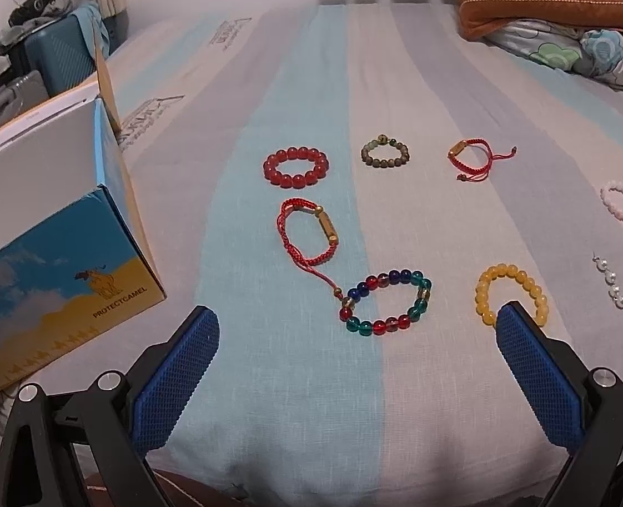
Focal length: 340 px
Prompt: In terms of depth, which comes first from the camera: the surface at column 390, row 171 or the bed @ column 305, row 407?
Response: the bed @ column 305, row 407

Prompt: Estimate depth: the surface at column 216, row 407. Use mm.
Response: 211 mm

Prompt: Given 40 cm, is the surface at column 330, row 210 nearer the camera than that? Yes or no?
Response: yes

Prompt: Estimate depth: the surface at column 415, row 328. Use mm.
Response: 237 mm

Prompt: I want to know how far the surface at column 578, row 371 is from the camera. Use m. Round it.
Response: 0.06 m

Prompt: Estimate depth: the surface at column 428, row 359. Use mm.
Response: 220 mm

